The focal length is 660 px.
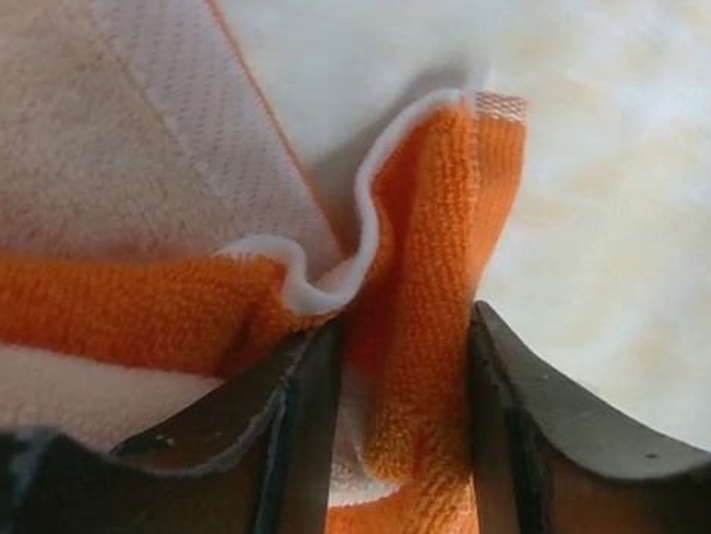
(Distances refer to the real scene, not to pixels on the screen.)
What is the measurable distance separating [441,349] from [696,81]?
122mm

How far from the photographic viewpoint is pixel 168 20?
0.11m

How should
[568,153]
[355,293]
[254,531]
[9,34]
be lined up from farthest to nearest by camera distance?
[568,153], [355,293], [9,34], [254,531]

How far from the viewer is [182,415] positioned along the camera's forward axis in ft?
0.29

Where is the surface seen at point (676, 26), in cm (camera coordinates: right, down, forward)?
(8.7, -6.5, 17.0)

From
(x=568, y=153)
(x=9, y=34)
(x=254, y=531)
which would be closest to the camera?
(x=254, y=531)

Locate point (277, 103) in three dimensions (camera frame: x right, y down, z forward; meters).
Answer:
(-0.014, -0.031, 0.123)

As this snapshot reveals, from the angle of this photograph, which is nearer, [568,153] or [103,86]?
[103,86]

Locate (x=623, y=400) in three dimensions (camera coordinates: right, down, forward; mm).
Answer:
(106, 53, 258)

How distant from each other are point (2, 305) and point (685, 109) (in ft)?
0.59

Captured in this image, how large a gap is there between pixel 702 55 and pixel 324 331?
140 mm

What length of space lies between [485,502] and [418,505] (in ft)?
0.11

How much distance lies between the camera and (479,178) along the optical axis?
0.442 feet

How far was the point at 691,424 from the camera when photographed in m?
0.31

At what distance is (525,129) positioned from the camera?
147mm

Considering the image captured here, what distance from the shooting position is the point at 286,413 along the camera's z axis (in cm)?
8.8

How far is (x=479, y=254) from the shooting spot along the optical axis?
0.14 metres

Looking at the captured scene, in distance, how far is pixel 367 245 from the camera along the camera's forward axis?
0.13 meters

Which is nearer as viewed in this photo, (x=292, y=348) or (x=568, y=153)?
(x=292, y=348)

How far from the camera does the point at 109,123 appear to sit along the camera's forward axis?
0.354 ft

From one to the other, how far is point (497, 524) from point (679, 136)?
14.5 centimetres
